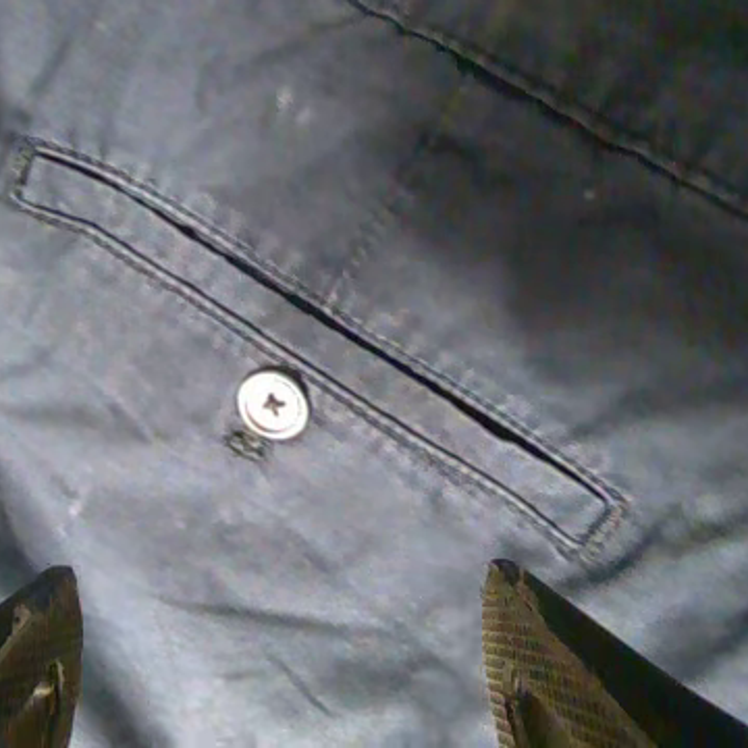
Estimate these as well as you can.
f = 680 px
Measured at the fingertips, my distance to the small button at 273,402 is 0.071m.
